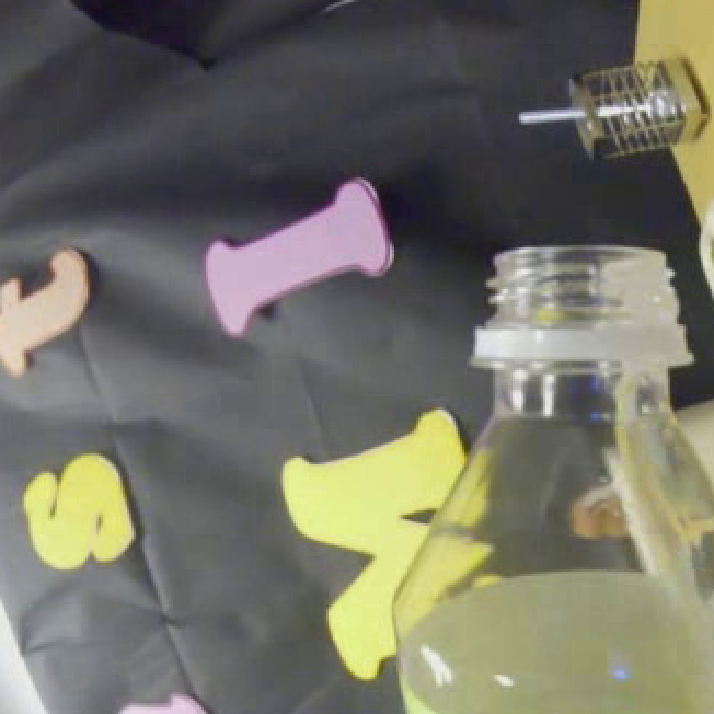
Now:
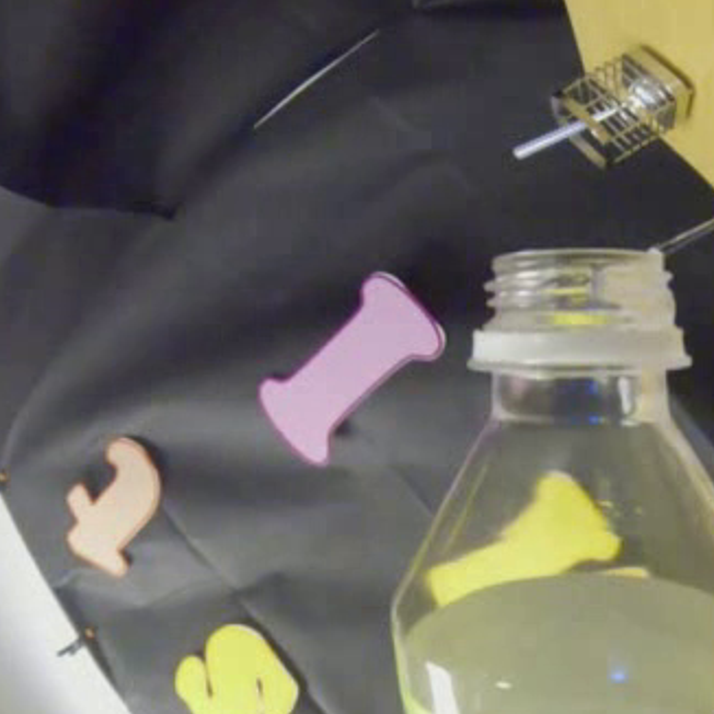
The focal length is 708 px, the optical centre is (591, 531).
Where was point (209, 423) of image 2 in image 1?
[151, 261]
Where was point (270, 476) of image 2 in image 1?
[185, 329]
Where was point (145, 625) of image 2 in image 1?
[20, 429]
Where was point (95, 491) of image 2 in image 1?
[27, 290]
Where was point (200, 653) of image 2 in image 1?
[58, 473]
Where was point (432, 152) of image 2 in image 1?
[465, 86]
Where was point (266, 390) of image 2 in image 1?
[214, 250]
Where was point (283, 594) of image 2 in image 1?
[154, 442]
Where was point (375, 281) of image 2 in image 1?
[353, 185]
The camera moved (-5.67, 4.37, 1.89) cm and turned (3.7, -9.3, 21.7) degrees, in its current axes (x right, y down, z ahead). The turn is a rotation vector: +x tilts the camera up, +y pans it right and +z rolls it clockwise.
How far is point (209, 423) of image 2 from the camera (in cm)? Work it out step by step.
In image 1: (151, 261)
Lens distortion: too large to triangulate
Estimated depth ≈ 90.8 cm
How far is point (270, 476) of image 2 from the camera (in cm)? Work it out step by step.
In image 1: (185, 329)
Lens distortion: too large to triangulate
Estimated depth ≈ 91.2 cm
